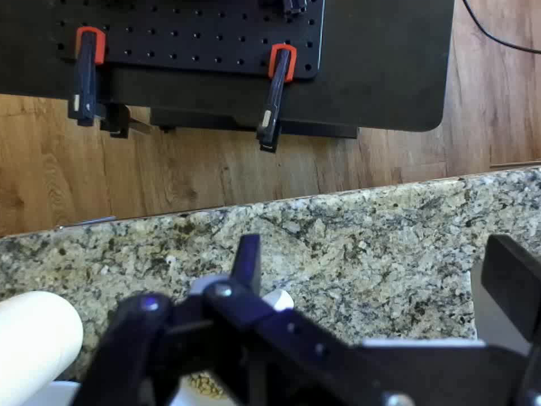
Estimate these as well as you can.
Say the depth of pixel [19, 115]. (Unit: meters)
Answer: 1.459 m
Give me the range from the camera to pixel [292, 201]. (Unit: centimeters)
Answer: 47.2 cm
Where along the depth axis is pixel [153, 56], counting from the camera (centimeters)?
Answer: 50.1 cm
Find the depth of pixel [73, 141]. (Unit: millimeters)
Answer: 1459 mm
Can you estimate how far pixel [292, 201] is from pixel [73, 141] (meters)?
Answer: 1.226 m
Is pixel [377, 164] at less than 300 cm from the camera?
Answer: yes
